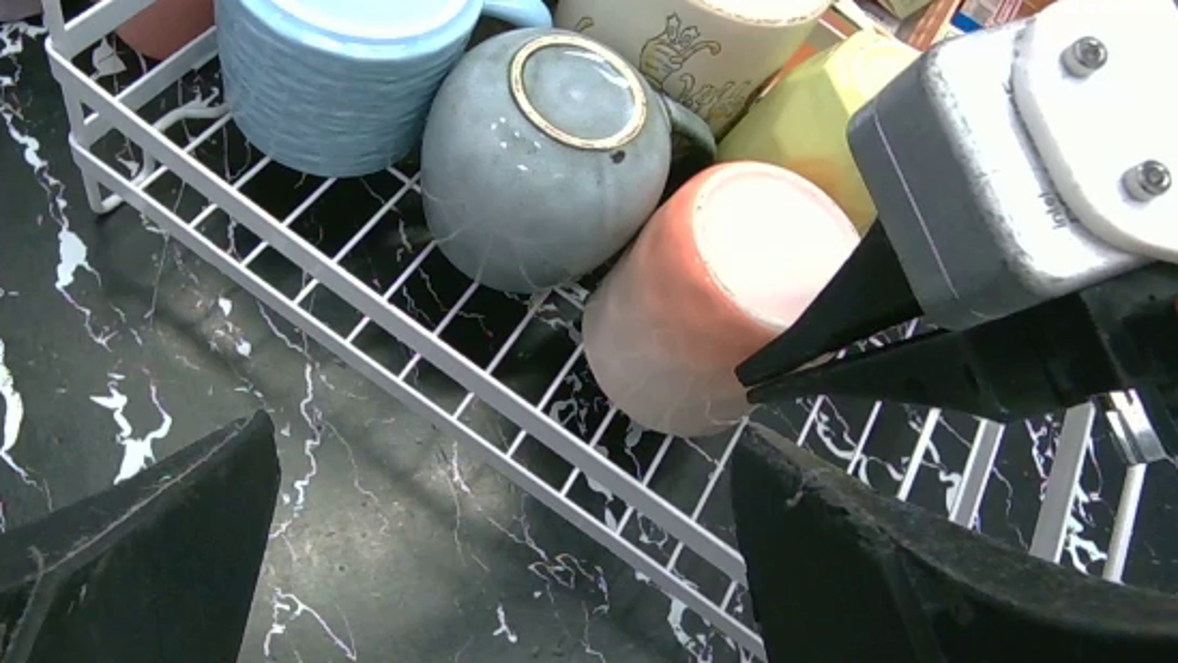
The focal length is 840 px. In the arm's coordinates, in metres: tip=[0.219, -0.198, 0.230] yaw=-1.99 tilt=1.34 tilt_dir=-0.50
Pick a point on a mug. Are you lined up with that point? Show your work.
Mug: at (337, 56)
Going straight down, the gripper lands at: (342, 610)
Gap right in the image ≈ -0.034 m
Gap up in the image ≈ 0.164 m
Image right, in the arm's axes = (cos(yaw), sin(yaw)) = (cos(-1.99), sin(-1.99)) = (-0.407, -0.913)
Image up, in the arm's axes = (-sin(yaw), cos(yaw)) = (0.913, -0.407)
Move = gap right × image right + gap up × image up = -0.034 × (-0.407, -0.913) + 0.164 × (0.913, -0.407) = (0.164, -0.036) m
Target = tip + move = (0.219, -0.198) + (0.164, -0.036) = (0.383, -0.234) m
Distance to move = √(0.164² + (-0.036)²) = 0.168 m
Lined up (within 0.02 m)? 0.168 ≥ 0.02, so no
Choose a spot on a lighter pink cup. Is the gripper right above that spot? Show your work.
Lighter pink cup: at (737, 252)
Going straight down, the gripper lands at: (342, 610)
Gap right in the image ≈ 0.108 m
Gap up in the image ≈ 0.106 m
Image right, in the arm's axes = (cos(yaw), sin(yaw)) = (cos(-1.99), sin(-1.99)) = (-0.407, -0.913)
Image up, in the arm's axes = (-sin(yaw), cos(yaw)) = (0.913, -0.407)
Move = gap right × image right + gap up × image up = 0.108 × (-0.407, -0.913) + 0.106 × (0.913, -0.407) = (0.053, -0.142) m
Target = tip + move = (0.219, -0.198) + (0.053, -0.142) = (0.272, -0.340) m
Distance to move = √(0.053² + (-0.142)²) = 0.152 m
Lined up (within 0.02 m)? 0.152 ≥ 0.02, so no
